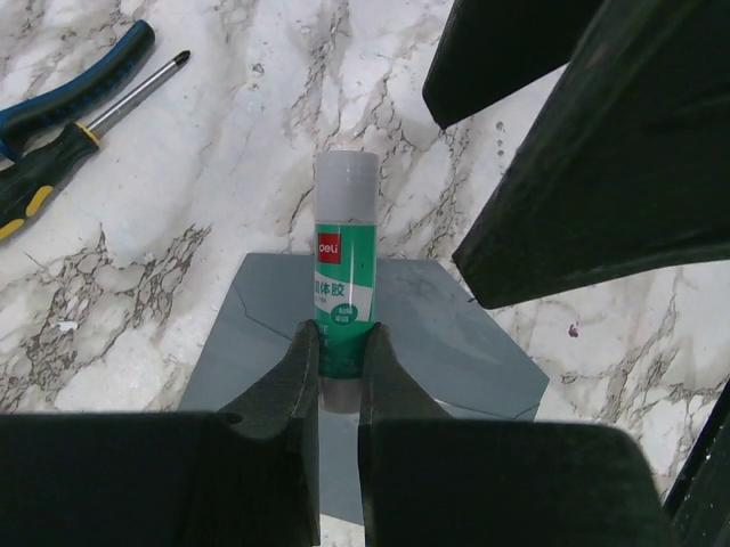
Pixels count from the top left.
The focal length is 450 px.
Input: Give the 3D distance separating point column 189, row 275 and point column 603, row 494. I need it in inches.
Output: 10.2
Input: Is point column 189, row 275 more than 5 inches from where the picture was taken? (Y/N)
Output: Y
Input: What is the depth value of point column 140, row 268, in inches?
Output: 9.9
